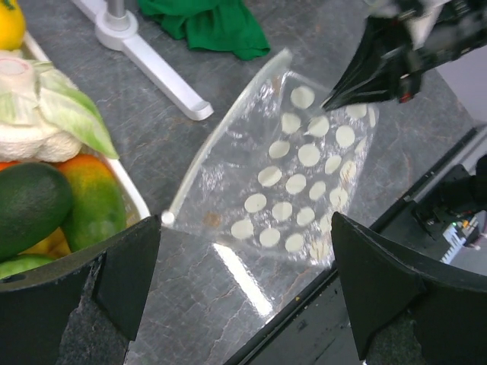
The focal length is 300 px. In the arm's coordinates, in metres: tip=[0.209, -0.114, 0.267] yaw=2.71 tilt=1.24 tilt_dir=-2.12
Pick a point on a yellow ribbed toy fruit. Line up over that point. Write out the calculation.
Yellow ribbed toy fruit: pixel (14, 37)
Where the gripper would land: (180, 263)
Gap right in the picture ≈ -0.184 m
Gap up in the picture ≈ 0.191 m
Picture right, in the arm's axes = (cos(yaw), sin(yaw)) = (cos(2.71), sin(2.71)) = (-0.908, 0.418)
Picture up, in the arm's axes = (-sin(yaw), cos(yaw)) = (-0.418, -0.908)
Move = gap right × picture right + gap up × picture up = -0.184 × (-0.908, 0.418) + 0.191 × (-0.418, -0.908) = (0.087, -0.250) m
Target = tip + move = (0.209, -0.114) + (0.087, -0.250) = (0.296, -0.364) m
Distance to move = √(0.087² + (-0.250)²) = 0.265 m
Lined up before the move (within 0.02 m)? 0.265 ≥ 0.02, so no
